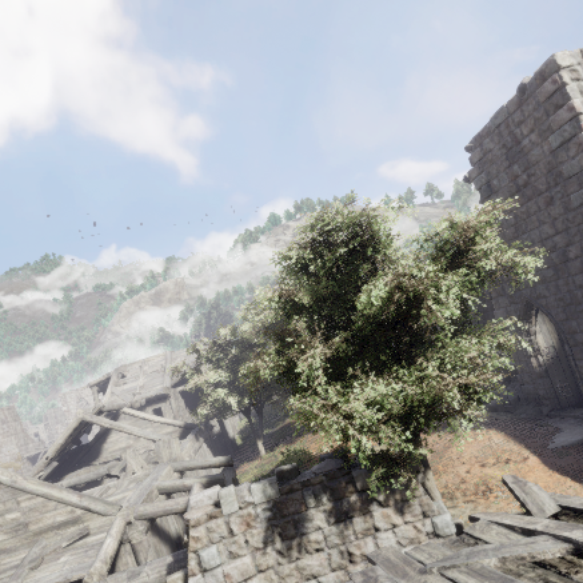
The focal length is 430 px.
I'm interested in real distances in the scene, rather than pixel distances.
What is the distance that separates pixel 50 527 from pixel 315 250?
35.5 feet

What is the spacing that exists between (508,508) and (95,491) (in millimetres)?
14264

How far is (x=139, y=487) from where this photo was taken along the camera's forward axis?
13.7 metres

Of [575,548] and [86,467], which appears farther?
[86,467]

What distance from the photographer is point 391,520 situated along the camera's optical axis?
8.09m

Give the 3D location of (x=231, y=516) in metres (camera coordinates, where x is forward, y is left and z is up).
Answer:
(7.78, 1.17, -4.37)

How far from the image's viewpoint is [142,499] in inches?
482

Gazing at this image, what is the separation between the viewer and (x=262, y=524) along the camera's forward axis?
7.81 meters

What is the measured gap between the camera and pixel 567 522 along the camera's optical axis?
6.04 meters

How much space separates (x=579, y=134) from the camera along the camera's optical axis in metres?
11.5

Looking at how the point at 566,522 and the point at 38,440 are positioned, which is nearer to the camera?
the point at 566,522

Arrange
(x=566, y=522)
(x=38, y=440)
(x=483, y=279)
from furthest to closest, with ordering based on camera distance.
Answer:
(x=38, y=440) > (x=483, y=279) > (x=566, y=522)

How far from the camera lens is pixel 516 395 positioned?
53.9 feet

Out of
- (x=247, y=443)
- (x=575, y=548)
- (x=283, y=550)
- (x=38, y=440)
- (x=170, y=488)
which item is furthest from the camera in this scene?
(x=38, y=440)

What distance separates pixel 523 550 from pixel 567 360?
1185cm

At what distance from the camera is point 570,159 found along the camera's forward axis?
11944mm

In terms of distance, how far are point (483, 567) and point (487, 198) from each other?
12921 millimetres

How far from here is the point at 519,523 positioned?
624 cm

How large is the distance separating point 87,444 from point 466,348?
23.9 metres

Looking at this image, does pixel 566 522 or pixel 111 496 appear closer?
pixel 566 522

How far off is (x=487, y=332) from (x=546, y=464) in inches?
190

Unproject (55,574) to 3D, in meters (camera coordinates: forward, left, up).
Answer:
(9.46, 5.79, -6.93)

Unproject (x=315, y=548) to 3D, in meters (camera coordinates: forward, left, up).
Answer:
(7.84, -0.45, -5.01)
